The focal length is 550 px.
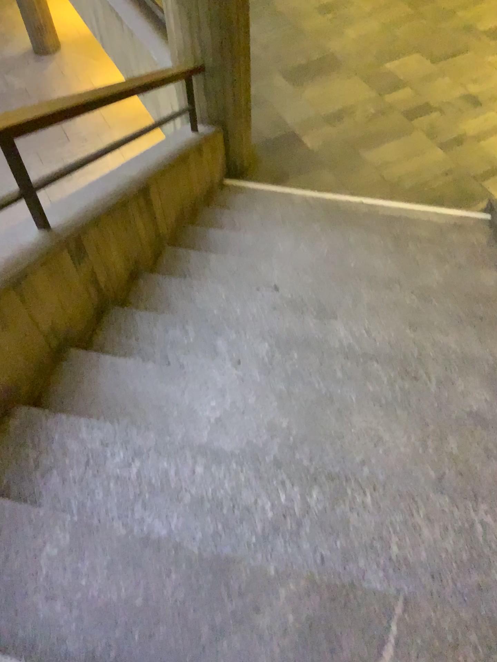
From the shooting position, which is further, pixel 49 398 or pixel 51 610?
pixel 49 398

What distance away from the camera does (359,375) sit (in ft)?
7.15

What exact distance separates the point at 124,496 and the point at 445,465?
1.01 metres

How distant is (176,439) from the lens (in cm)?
172

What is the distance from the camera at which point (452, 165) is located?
4414 millimetres

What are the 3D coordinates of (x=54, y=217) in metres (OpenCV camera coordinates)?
(-0.77, -0.43, 2.18)

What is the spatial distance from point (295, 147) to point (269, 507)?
12.1 feet

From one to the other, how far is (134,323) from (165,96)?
201 centimetres

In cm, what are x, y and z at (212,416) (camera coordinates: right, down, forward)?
(-12, 32, 189)

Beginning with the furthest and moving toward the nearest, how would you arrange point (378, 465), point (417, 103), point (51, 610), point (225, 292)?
point (417, 103) → point (225, 292) → point (378, 465) → point (51, 610)

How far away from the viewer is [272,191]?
4.16m

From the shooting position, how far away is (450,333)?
251 centimetres

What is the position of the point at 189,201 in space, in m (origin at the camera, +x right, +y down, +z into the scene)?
(-0.36, -0.75, 3.34)

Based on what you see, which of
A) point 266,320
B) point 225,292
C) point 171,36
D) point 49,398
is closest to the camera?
point 49,398

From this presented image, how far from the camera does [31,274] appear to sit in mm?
1771

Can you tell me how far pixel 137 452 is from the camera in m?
1.66

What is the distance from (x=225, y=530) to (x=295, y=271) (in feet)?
5.63

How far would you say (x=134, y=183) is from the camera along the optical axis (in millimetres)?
2537

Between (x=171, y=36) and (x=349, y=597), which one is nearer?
(x=349, y=597)

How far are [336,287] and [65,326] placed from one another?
1.42 m

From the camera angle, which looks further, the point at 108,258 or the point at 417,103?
the point at 417,103

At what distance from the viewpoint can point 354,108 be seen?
491cm

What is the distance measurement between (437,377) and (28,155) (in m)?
1.88
